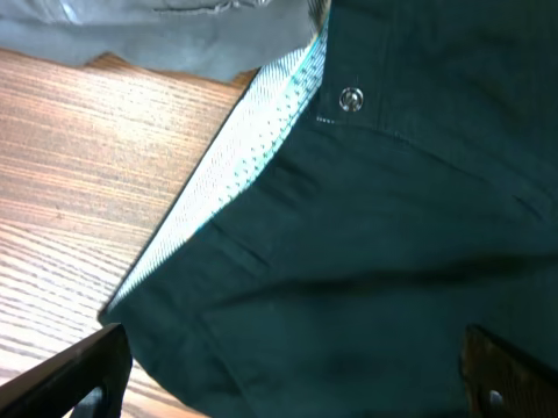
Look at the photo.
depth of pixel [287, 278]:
10.2 in
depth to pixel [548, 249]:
10.1 in
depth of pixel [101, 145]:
9.8 in
